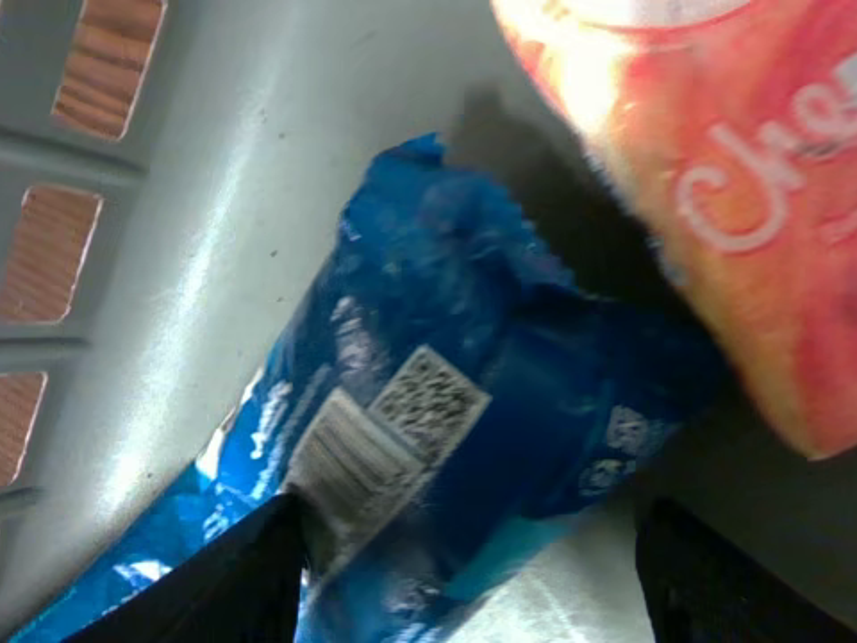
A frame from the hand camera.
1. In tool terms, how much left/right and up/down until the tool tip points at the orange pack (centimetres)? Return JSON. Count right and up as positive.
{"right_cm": 3.7, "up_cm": 6.4}
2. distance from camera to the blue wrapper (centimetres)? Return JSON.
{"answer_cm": 7.4}
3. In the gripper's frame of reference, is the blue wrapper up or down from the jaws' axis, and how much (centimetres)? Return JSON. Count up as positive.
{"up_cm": 3.1}
